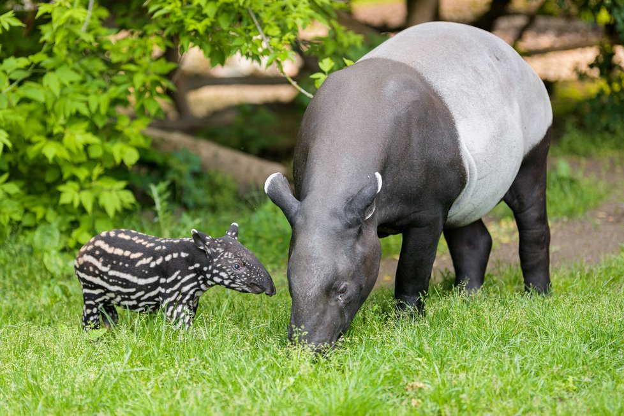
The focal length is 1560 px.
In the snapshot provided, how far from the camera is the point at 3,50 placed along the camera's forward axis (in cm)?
1499

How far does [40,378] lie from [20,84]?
738 centimetres

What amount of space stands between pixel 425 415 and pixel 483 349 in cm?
119

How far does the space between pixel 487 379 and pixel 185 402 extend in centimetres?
146

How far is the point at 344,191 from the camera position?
804cm

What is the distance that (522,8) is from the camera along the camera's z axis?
79.8 feet

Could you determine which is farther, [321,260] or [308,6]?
[308,6]

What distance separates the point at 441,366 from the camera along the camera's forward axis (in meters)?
7.93

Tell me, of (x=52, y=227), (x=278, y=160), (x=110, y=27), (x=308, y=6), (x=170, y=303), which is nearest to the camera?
(x=170, y=303)

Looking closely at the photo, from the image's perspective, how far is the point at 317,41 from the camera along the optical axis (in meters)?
14.4

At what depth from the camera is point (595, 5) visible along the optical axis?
19.1m

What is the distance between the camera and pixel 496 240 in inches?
607

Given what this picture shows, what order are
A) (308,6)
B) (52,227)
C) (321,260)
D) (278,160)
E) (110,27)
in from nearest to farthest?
(321,260), (308,6), (52,227), (110,27), (278,160)

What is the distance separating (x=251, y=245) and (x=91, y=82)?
2306mm

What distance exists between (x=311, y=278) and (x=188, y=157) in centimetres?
1055

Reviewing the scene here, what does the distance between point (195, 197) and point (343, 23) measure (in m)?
4.16

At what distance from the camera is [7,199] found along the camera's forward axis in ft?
44.2

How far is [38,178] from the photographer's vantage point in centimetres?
1450

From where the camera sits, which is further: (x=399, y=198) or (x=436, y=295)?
(x=436, y=295)

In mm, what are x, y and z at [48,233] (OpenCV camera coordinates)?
(-2332, 223, 13781)

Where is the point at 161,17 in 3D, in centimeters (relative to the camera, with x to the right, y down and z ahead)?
(-130, -164, 1336)

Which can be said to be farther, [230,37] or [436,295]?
[230,37]

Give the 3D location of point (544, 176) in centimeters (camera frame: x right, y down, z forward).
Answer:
(172, -23, 1150)
